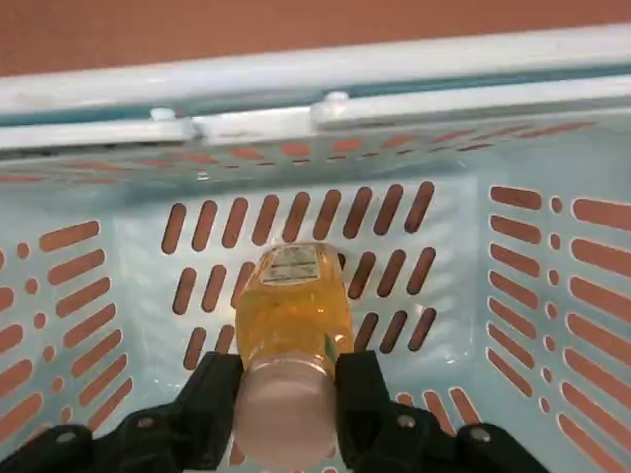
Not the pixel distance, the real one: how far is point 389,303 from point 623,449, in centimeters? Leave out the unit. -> 15.5
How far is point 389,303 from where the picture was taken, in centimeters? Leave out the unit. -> 29.8
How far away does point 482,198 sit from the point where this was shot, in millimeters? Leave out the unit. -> 269
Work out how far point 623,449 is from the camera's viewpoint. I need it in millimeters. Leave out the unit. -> 172
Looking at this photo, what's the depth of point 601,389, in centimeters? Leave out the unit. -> 18.1
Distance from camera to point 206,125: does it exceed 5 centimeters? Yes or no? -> Yes.
